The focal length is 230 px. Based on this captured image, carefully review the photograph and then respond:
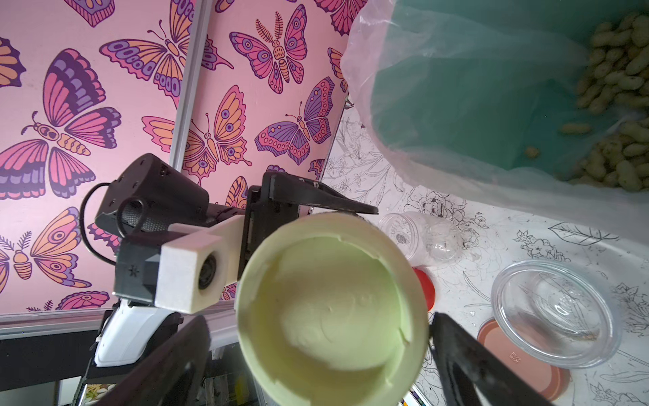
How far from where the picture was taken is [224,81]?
0.573 m

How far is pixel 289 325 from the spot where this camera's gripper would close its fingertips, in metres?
0.015

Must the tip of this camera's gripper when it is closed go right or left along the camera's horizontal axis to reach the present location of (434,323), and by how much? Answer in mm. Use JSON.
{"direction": "right", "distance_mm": 47}

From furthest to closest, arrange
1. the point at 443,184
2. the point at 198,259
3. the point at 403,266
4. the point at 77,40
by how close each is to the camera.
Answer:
the point at 77,40 > the point at 443,184 > the point at 198,259 > the point at 403,266

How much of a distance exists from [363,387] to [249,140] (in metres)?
0.638

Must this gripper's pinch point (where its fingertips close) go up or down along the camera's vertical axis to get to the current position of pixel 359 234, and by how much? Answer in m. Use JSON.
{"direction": "up", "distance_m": 0.038}

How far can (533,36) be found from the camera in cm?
20.8

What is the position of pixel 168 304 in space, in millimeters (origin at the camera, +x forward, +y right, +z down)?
(109, -72, 47)

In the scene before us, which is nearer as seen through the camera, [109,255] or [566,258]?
[566,258]

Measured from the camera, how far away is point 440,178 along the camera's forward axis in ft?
0.437

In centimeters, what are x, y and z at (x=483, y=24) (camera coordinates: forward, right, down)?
(19.9, 14.4, -14.2)

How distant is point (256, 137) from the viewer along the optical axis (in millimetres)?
656

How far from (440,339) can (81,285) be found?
2.706 ft

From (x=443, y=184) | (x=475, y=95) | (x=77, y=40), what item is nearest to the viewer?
(x=443, y=184)

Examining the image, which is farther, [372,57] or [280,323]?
[372,57]

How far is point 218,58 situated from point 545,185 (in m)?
0.645

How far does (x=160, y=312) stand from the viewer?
11.09 inches

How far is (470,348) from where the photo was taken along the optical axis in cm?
7.3

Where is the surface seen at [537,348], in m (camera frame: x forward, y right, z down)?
(0.205, 0.197, 0.125)

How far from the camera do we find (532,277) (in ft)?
0.933

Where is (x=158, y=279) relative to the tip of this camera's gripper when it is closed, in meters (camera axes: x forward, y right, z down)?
(0.014, -0.077, -0.015)

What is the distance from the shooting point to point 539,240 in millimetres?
285

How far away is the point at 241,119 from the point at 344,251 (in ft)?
2.010

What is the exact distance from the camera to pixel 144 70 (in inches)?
19.51

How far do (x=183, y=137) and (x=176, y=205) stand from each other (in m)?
0.434

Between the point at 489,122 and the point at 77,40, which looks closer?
the point at 489,122

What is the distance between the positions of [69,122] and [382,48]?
0.635 meters
